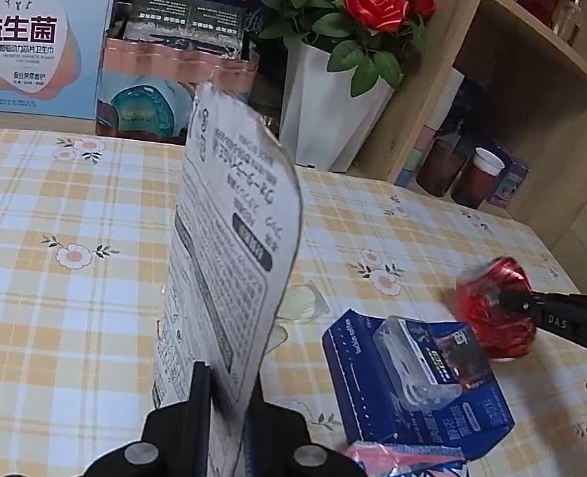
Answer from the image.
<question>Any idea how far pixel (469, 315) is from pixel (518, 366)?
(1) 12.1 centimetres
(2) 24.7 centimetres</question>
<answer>1</answer>
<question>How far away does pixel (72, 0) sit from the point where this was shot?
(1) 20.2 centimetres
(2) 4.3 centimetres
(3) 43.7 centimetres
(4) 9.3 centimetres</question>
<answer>3</answer>
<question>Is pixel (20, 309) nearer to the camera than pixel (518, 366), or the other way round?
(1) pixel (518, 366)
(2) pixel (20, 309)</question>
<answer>2</answer>
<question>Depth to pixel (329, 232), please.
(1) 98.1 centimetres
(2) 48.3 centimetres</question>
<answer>2</answer>
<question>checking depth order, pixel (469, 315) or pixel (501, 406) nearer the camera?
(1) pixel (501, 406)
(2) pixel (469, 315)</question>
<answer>1</answer>
